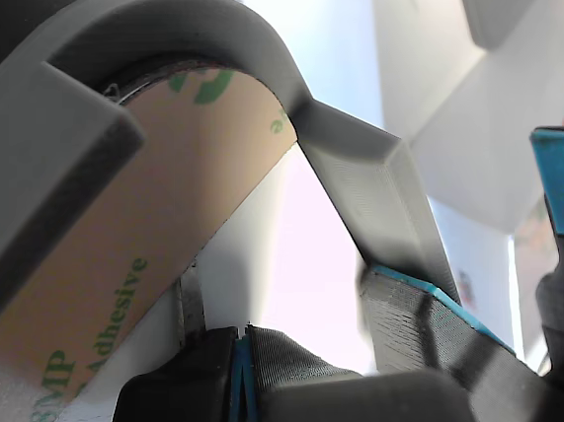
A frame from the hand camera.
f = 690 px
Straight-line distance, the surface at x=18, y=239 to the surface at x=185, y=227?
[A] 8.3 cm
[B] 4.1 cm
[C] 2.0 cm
B
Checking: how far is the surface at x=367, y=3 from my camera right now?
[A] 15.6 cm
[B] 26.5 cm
B
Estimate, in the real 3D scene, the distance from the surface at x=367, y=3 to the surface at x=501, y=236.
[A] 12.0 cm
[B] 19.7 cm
A
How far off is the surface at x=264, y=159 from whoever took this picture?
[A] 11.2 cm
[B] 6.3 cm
A
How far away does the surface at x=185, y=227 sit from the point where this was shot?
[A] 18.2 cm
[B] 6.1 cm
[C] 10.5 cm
C
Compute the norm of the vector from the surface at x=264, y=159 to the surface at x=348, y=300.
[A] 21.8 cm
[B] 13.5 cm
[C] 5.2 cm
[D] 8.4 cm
C
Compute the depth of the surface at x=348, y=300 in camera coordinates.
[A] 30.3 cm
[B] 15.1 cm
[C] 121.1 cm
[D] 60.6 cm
B
